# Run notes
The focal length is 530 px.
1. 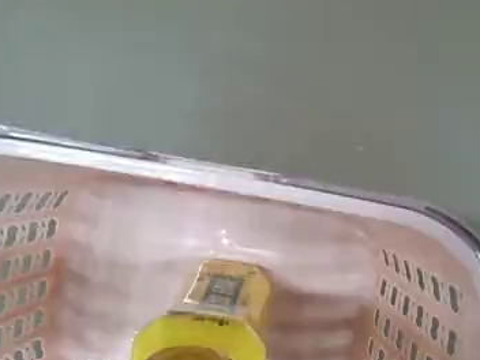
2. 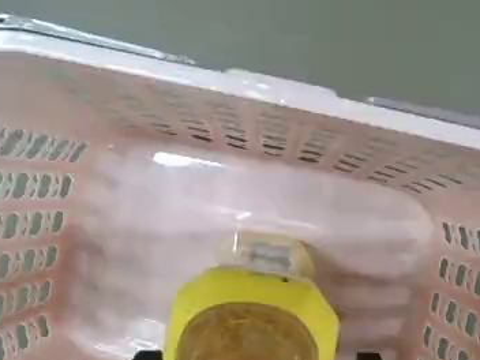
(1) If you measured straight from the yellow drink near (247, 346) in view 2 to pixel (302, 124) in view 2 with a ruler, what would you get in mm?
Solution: Somewhere around 97 millimetres.
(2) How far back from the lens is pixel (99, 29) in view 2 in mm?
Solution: 363 millimetres.
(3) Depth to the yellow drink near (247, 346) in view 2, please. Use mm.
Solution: Roughly 153 millimetres from the viewpoint.
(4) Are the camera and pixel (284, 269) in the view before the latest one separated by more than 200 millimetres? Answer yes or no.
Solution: yes
